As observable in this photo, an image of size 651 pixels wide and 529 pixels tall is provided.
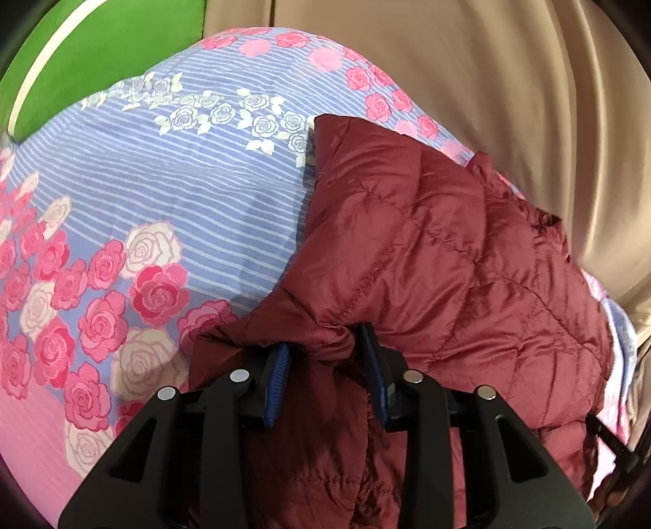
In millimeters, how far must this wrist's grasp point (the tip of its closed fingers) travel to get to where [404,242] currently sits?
65

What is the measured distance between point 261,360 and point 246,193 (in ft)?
0.36

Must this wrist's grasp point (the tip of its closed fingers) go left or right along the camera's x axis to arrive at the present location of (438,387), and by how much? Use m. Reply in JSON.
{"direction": "right", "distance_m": 0.037}

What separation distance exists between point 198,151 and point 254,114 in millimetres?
59

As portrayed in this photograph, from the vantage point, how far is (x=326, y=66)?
0.20 m

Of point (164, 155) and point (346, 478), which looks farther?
point (164, 155)

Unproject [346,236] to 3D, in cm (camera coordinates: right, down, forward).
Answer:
(1.0, -1.5, 11.8)

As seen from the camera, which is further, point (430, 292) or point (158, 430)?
point (430, 292)

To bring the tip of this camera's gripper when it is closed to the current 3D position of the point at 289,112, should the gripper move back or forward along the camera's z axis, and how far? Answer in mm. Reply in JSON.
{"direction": "forward", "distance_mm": 57}

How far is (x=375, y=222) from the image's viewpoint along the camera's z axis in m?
0.13

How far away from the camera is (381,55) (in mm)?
213

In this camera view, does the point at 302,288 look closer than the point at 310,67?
Yes

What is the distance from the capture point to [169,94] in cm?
15.4

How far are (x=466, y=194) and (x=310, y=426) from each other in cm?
18.1

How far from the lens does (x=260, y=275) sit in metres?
0.13

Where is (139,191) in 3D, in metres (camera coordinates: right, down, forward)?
(-0.119, -0.049, 0.123)

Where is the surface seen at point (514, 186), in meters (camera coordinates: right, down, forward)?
(0.289, -0.124, 0.288)

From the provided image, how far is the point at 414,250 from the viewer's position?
13.2cm

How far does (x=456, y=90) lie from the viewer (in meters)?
0.21

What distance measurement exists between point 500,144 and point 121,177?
1.346ft

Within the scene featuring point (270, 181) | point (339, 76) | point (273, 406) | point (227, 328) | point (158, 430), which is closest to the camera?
point (158, 430)

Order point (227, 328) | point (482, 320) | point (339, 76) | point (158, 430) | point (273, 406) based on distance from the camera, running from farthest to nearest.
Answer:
point (339, 76), point (482, 320), point (227, 328), point (273, 406), point (158, 430)

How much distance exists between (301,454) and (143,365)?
0.08 meters

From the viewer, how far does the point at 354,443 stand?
8.2 centimetres

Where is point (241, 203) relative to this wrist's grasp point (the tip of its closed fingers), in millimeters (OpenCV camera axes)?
(-52, -75, 17)

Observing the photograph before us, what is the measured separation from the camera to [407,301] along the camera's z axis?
12.1 centimetres

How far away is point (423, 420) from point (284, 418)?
5.6cm
